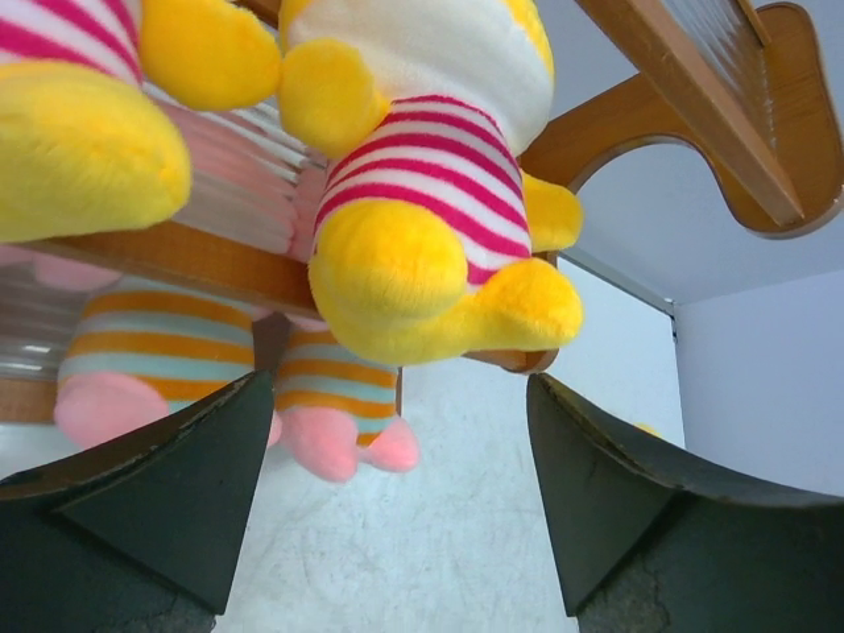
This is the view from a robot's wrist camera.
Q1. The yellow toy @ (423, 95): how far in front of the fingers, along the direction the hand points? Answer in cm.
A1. 9.2 cm

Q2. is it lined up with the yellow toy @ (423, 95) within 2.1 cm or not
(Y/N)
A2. N

